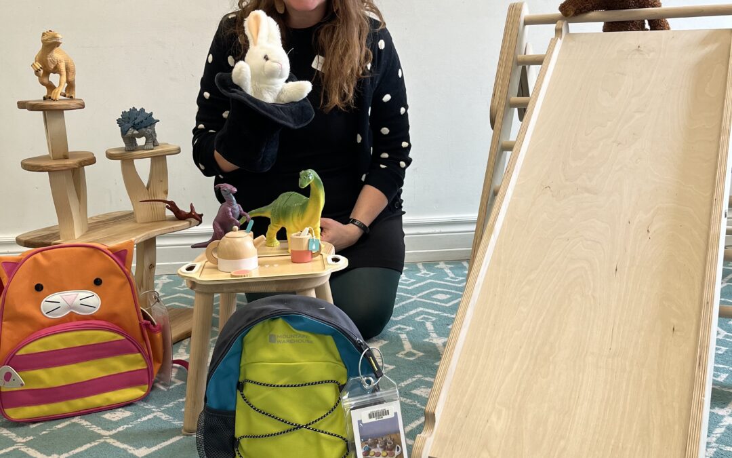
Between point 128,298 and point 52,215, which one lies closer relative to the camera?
point 128,298

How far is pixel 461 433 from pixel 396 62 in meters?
1.00

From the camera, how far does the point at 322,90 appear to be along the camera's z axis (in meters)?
1.52

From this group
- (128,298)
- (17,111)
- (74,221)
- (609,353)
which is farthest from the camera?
(17,111)

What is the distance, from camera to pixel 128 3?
6.73 feet

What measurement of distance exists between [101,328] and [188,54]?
1.12 meters

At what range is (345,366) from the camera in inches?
39.5

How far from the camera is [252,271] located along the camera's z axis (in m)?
1.12

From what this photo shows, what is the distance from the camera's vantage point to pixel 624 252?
42.1 inches

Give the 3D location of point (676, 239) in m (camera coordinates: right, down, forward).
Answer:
(0.49, 0.02, 1.05)

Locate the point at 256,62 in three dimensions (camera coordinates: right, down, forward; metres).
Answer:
(-0.18, -0.27, 1.10)

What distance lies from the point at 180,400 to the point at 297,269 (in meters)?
0.42

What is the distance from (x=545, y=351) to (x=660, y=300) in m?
0.19

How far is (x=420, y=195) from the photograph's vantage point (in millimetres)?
2295

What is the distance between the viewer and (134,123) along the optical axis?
163 cm

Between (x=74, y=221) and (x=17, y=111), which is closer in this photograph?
(x=74, y=221)

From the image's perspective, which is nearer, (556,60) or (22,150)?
(556,60)

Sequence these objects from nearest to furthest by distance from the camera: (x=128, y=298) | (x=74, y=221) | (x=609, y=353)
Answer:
(x=609, y=353), (x=128, y=298), (x=74, y=221)

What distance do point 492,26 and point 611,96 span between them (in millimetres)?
999

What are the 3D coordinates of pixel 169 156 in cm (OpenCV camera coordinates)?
(-63, -23, 215)

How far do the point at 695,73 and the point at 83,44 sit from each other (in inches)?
67.5

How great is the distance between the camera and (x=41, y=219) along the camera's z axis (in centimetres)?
217

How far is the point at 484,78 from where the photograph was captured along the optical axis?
2.21 metres
